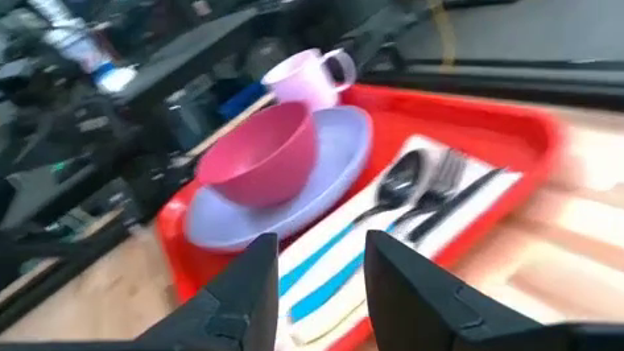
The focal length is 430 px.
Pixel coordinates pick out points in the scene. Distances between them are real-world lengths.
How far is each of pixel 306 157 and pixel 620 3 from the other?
2491mm

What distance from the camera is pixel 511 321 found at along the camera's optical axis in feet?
0.209

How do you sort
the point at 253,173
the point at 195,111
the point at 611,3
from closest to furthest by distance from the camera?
1. the point at 253,173
2. the point at 611,3
3. the point at 195,111

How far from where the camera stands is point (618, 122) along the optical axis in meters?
0.359

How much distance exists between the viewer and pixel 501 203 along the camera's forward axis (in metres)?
0.323

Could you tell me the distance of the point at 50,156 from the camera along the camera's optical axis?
46.7 centimetres

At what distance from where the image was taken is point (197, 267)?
1.591ft

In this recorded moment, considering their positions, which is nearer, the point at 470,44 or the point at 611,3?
the point at 611,3

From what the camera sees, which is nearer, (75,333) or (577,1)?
(75,333)

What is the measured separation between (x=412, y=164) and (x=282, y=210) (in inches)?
5.97

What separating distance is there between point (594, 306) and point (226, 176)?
1.241ft

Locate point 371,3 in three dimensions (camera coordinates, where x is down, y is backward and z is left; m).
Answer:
(-1.444, -3.637, -0.492)

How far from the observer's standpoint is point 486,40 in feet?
8.673

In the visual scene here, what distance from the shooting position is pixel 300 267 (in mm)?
383

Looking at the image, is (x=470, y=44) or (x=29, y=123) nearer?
(x=29, y=123)

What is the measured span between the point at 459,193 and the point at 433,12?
3.498 metres

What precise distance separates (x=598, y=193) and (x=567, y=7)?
2.636 metres

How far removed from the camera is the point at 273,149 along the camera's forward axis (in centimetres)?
54.7

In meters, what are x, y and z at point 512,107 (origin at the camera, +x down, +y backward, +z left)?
(-0.062, -0.404, -0.182)

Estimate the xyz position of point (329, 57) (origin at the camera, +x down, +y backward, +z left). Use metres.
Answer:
(-0.172, -0.630, -0.024)

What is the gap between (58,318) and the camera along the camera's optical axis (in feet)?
1.845

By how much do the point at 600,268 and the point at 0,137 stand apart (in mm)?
568

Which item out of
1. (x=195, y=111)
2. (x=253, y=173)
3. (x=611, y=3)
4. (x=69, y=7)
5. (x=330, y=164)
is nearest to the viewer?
(x=253, y=173)
